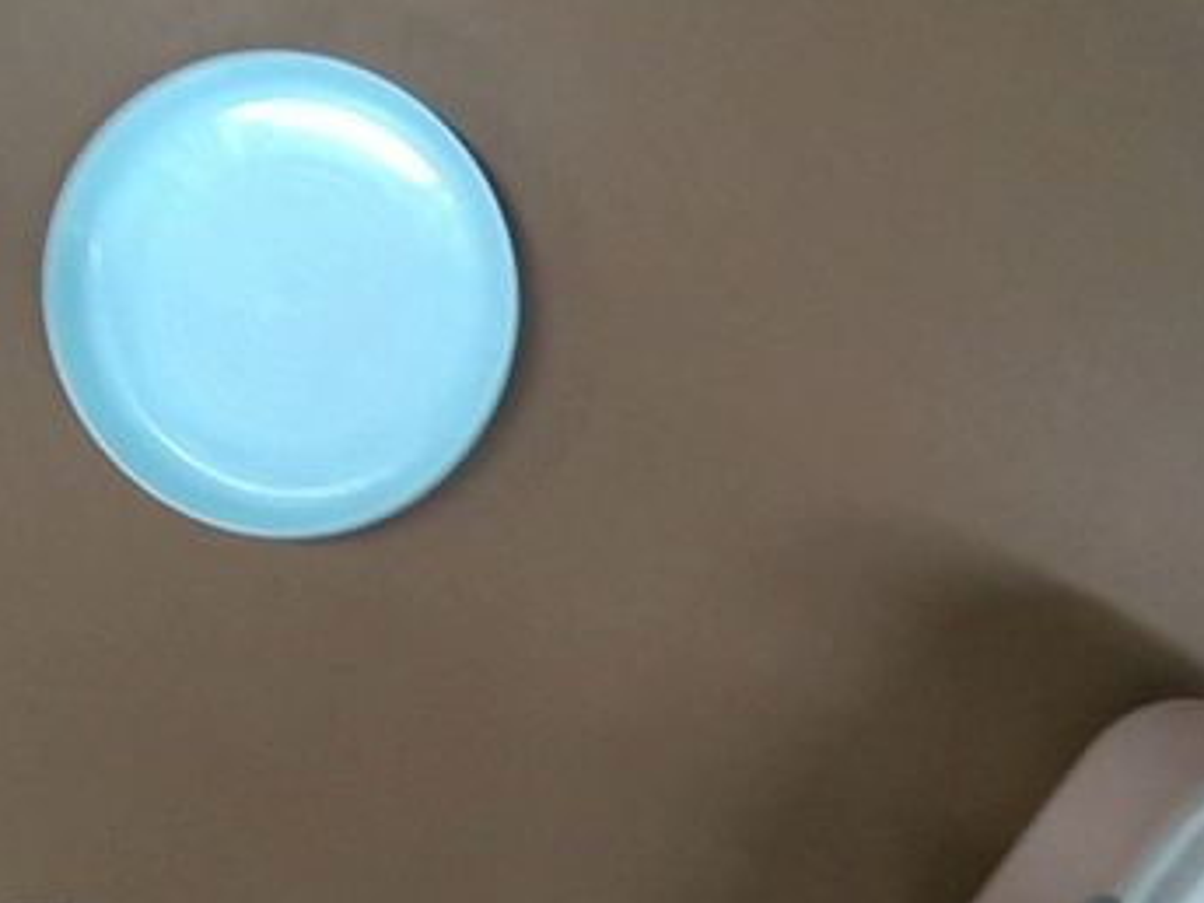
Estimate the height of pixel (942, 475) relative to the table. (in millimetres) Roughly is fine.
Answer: 0 millimeters.
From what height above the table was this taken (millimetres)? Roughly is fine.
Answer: 536 millimeters.
